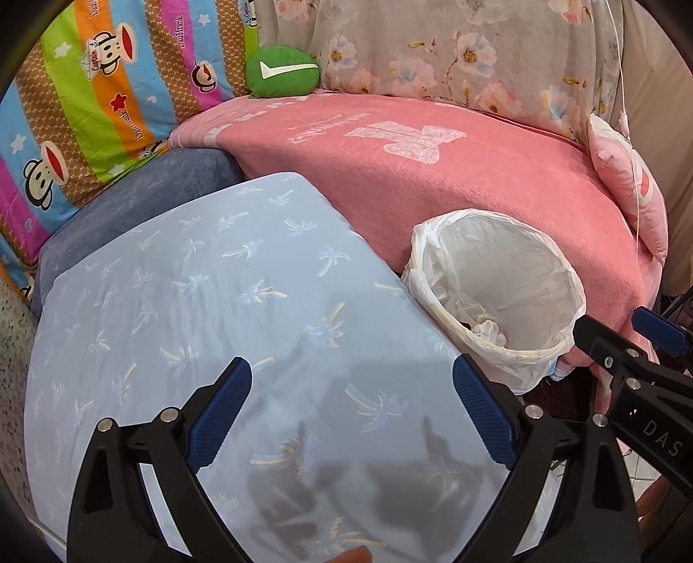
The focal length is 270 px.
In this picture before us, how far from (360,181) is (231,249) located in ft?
0.857

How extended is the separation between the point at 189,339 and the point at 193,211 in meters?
0.278

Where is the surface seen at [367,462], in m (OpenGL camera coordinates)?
(0.011, -0.135, -0.168)

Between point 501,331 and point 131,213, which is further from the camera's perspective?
point 131,213

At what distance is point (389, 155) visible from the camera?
0.430 m

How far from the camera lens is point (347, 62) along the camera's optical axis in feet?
2.771

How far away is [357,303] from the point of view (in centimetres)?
27.1

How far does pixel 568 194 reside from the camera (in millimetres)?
379

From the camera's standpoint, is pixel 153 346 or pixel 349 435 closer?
pixel 349 435

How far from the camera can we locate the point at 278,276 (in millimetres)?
299

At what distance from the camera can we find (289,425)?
0.188 metres

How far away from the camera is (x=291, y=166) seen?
20.95 inches

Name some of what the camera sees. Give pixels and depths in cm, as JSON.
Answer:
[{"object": "blue cover", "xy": [195, 303], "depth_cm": 27.1}]

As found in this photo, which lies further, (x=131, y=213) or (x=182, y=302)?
(x=131, y=213)

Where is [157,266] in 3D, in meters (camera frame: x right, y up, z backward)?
(-0.288, 0.025, -0.315)

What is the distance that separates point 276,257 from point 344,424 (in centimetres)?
21.3

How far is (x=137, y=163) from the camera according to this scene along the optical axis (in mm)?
681

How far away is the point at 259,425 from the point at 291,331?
95mm
